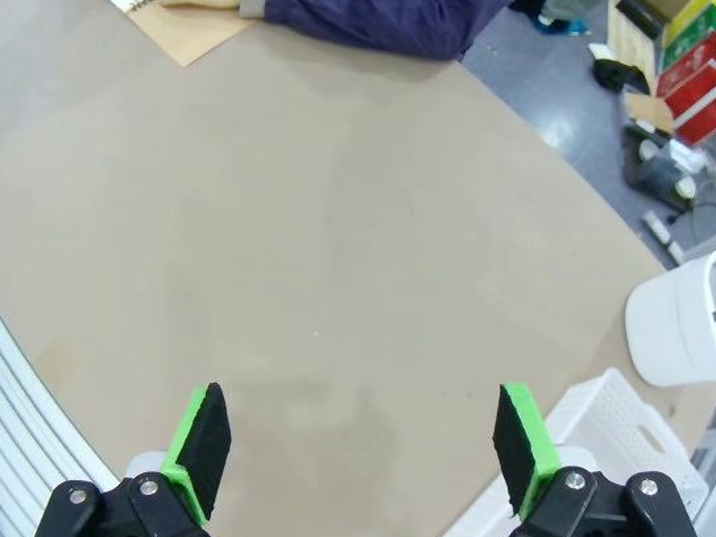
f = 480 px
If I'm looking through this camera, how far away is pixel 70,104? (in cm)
46.6 cm.
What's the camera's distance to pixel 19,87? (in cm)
46.1 cm.
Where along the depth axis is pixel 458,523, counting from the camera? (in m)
0.407 m.
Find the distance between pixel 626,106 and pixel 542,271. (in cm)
162.4 cm.
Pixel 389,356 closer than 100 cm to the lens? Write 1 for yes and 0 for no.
1
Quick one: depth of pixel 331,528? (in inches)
15.5 in.
